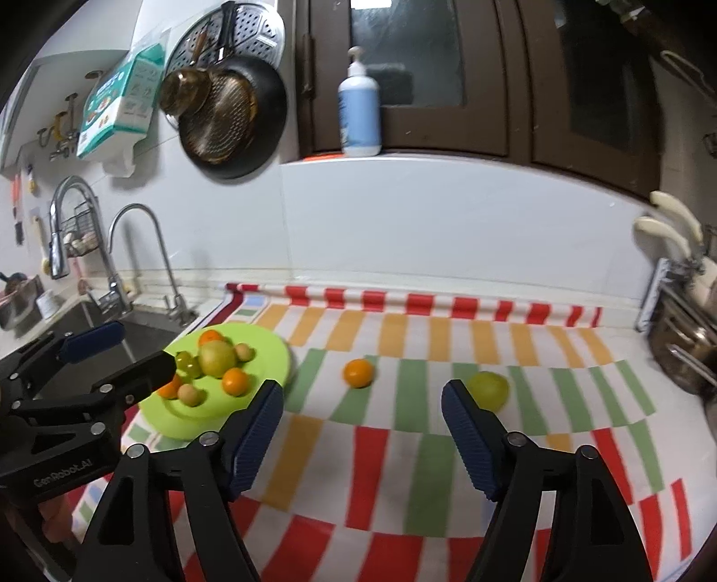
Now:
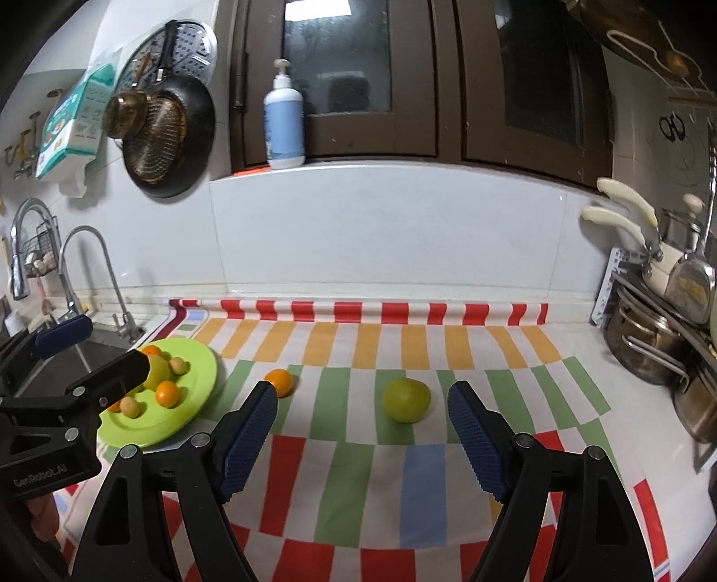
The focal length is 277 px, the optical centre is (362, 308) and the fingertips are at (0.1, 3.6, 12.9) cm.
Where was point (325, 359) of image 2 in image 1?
[400, 350]
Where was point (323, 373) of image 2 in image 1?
[401, 364]
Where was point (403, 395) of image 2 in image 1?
[489, 388]
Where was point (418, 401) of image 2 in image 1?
[502, 394]
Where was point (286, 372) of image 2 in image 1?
[364, 362]
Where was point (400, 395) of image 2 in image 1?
[486, 388]
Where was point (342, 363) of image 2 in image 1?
[417, 355]
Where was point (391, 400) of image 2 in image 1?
[477, 392]
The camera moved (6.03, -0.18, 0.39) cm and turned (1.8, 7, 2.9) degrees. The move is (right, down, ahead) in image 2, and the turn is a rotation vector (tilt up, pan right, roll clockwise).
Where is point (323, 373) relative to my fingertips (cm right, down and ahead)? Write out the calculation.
Same point in image 1: (401, 364)
Lens distortion: small
With the camera's turn undone = (401, 364) rotated by (-1.8, -7, -2.9) degrees = (370, 371)
Parallax in x = 370 − 323 = 47 px
Pixels from centre = 370 − 362 = 8 px
Depth = (focal length × move right − pixels from centre × move ahead) ÷ parallax = (277 × 6.03 − 8 × 0.39) ÷ 47 = (1670.31 − 3.12) ÷ 47 = 1667.19 ÷ 47 = 35.5 cm
Right of the camera ≈ -5.1 cm
Down from the camera ≈ 8.6 cm
Offset = (right, down, depth) − fingertips = (-5.1, 8.6, 35.5) − (0.1, 3.6, 12.9) = (-5.2, 5.0, 22.6) cm
If I closed now, would that point be between the fingertips? no
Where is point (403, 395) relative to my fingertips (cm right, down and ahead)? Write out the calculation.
Same point in image 1: (489, 388)
Lens distortion: too large to triangulate
Depth by eye ≈ 26.3 cm
Right of the camera ≈ 4.1 cm
Down from the camera ≈ 8.6 cm
Offset = (right, down, depth) − fingertips = (4.1, 8.6, 26.3) − (0.1, 3.6, 12.9) = (4.0, 5.0, 13.4) cm
If I closed now, would that point be between the fingertips? no
